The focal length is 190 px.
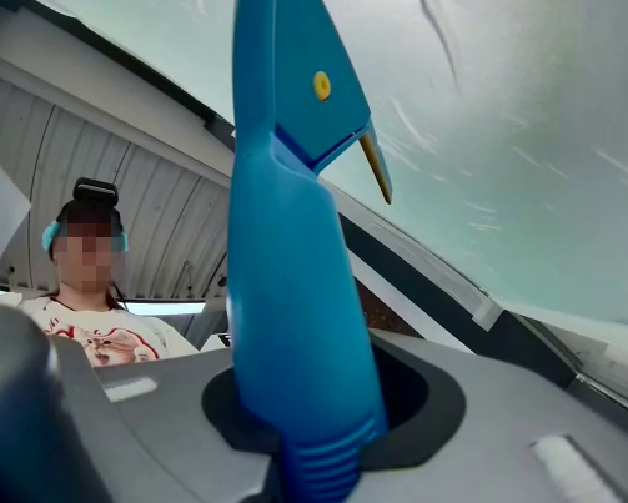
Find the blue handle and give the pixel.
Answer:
[291, 273]

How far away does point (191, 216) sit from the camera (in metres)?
1.84

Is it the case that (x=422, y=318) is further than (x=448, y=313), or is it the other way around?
(x=422, y=318)

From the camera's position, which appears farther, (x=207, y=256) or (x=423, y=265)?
(x=207, y=256)

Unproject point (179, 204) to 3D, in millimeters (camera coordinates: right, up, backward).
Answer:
(-1345, 442, -1669)

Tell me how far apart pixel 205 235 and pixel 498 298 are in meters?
2.47

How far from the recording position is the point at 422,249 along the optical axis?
0.38 meters

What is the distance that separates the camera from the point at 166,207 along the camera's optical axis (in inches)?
62.93

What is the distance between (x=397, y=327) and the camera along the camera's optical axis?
2.20 meters

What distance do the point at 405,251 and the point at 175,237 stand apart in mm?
2245

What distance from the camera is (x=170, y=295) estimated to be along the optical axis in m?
2.23

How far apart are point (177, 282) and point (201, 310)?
0.46 m

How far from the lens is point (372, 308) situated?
7.857ft

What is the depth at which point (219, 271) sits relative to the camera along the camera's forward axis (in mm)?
2612

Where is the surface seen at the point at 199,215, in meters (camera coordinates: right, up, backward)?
(-1.246, 0.370, -1.898)

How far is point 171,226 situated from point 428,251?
7.299 ft

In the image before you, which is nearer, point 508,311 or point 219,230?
point 508,311

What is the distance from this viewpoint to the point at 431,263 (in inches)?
14.65
